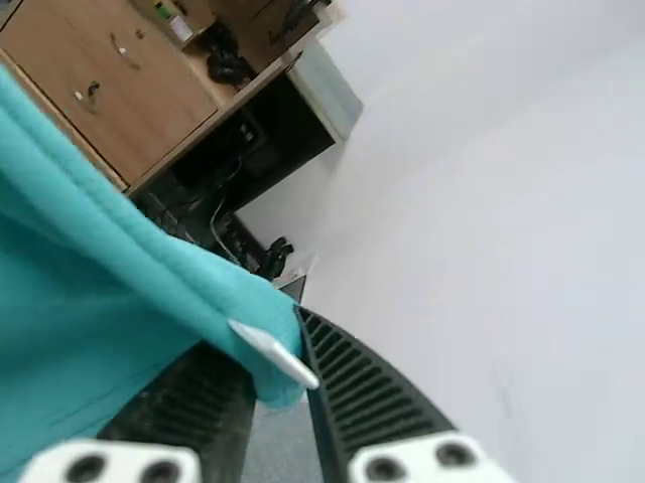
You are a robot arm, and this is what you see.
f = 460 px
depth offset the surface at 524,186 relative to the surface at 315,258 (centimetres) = -41
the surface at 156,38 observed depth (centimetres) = 101
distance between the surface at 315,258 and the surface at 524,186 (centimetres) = 60
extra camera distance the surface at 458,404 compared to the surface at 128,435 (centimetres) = 54
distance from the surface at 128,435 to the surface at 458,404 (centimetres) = 62
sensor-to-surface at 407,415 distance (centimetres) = 9
